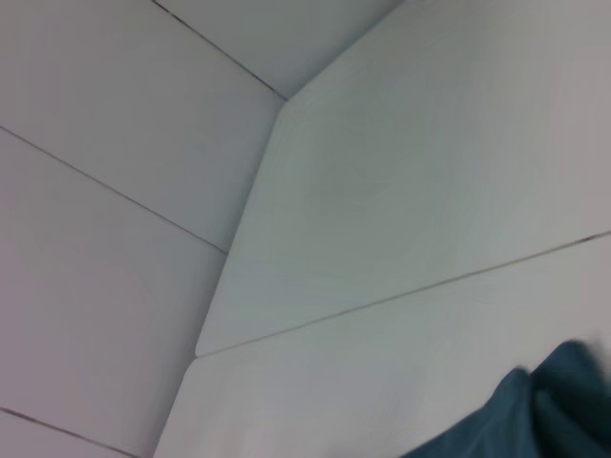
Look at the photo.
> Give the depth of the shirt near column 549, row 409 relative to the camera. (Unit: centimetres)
37.3
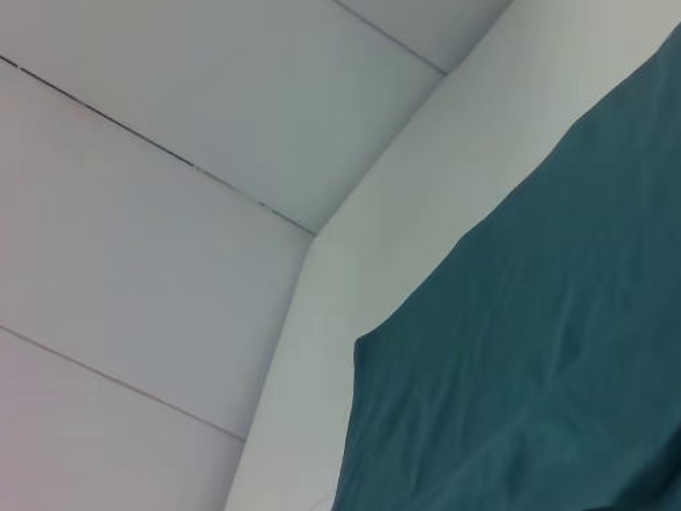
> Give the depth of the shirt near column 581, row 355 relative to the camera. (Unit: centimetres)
46.3
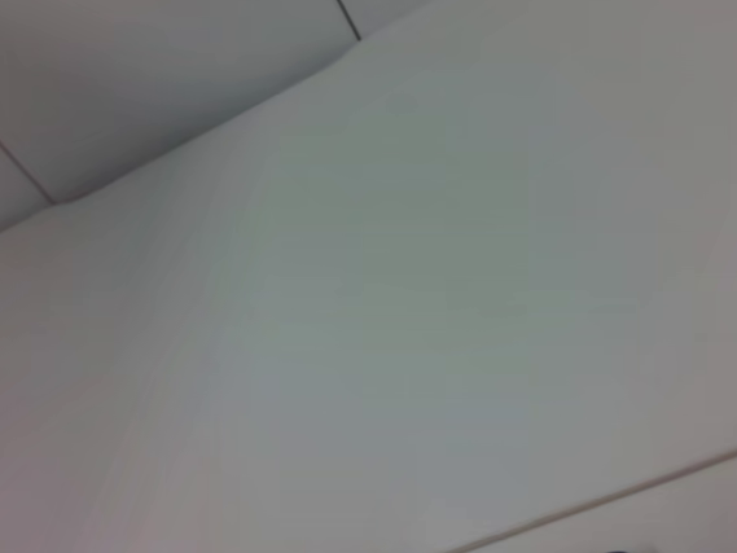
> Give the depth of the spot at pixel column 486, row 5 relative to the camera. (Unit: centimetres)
73.7
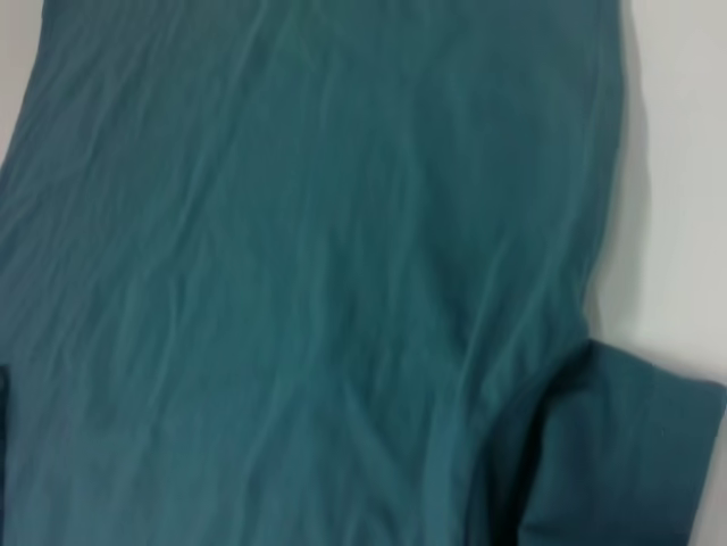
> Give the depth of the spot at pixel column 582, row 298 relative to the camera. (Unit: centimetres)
24.9
